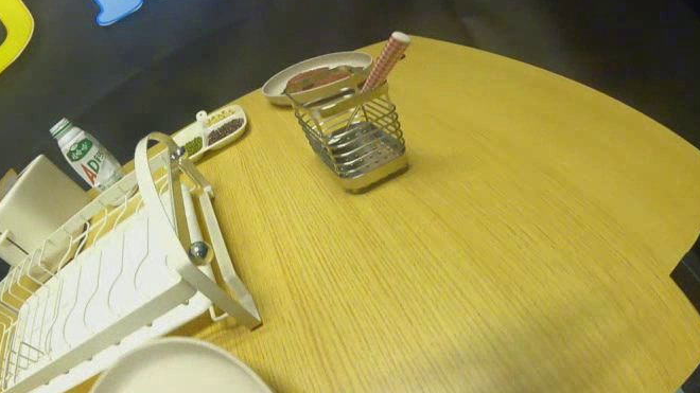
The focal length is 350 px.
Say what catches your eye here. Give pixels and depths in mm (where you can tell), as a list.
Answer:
- wooden table (508, 279): 191 mm
- white box (27, 204): 334 mm
- shallow bowl (316, 77): 539 mm
- wire basket (355, 136)
- white dish rack (106, 284): 310 mm
- small bottle (85, 154): 403 mm

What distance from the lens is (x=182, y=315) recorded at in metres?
0.212

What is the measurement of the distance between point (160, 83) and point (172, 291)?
2.310ft

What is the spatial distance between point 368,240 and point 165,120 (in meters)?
0.674

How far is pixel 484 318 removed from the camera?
0.575 ft

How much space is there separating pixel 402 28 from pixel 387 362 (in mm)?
945

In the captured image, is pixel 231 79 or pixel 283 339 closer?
pixel 283 339

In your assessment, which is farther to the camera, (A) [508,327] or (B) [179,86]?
(B) [179,86]

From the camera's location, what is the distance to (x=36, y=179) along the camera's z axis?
1.244ft

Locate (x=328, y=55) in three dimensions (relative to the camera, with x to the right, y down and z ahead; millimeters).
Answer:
(-28, -297, 584)

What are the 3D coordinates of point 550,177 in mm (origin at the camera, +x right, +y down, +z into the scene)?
(163, -27, 250)

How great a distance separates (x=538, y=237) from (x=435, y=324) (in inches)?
3.87

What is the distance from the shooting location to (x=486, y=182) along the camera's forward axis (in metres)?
0.265

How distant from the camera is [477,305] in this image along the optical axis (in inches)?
7.23

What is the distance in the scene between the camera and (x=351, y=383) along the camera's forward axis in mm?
164

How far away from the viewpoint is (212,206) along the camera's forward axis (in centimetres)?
36.3

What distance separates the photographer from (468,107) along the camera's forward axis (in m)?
0.375

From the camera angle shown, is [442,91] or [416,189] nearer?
[416,189]
